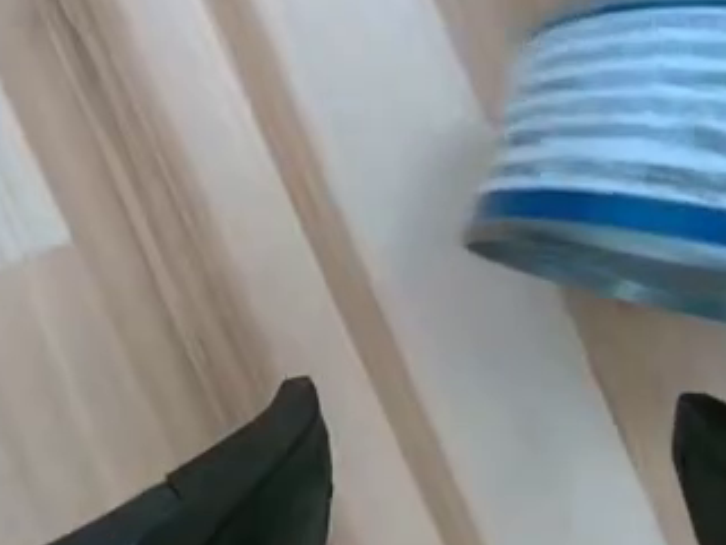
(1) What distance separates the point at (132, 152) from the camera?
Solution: 15.6 centimetres.
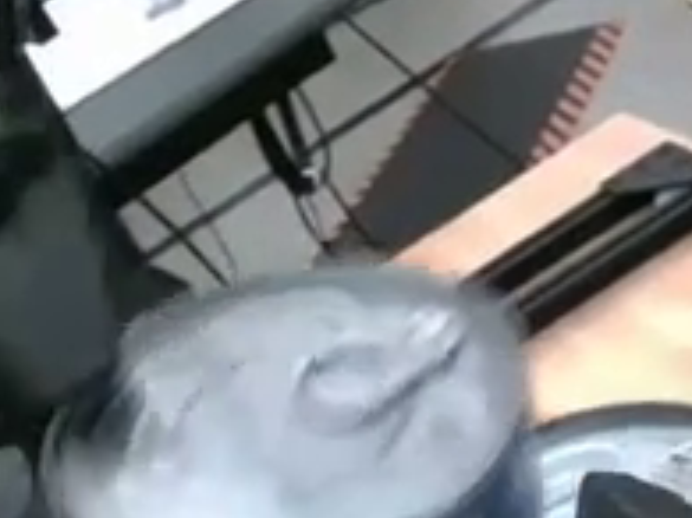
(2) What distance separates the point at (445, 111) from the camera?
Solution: 312.8 centimetres.
